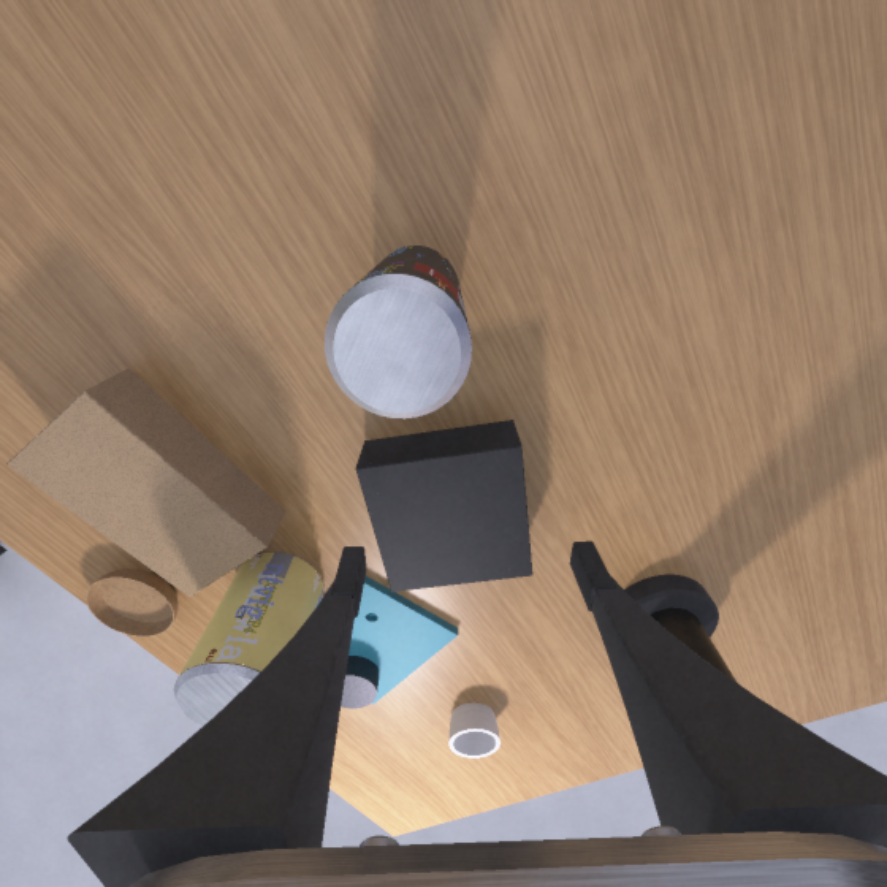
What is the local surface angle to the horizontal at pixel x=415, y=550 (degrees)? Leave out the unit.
0
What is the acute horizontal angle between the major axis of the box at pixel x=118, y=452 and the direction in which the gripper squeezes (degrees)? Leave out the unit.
55
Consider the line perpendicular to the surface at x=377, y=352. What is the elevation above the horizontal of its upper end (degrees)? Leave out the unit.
90
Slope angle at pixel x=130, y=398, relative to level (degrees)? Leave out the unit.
90
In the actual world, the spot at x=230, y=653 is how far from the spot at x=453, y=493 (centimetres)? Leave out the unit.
18
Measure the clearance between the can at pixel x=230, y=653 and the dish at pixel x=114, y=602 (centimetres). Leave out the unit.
6
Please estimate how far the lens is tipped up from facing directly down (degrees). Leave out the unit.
28
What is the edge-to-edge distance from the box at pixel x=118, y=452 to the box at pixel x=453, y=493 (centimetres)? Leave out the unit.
8
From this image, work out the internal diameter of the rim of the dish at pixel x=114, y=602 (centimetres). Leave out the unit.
7
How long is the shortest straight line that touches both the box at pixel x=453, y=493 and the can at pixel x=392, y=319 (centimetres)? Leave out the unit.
7
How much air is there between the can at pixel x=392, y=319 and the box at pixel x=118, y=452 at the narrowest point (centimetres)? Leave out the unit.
16
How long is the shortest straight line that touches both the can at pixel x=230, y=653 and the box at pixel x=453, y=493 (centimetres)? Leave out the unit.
7
